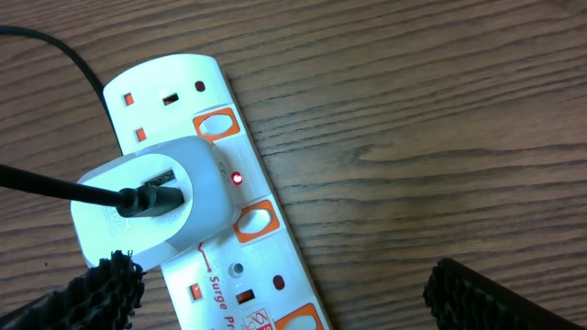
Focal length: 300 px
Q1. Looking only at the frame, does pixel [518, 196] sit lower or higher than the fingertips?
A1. higher

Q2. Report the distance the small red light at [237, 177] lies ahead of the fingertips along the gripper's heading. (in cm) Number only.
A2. 6.4

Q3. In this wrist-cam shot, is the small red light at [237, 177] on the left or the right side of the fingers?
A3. left

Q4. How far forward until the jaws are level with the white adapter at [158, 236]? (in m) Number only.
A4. 0.020

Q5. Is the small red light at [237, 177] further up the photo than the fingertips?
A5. yes

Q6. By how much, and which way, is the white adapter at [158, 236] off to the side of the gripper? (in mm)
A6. left by 51

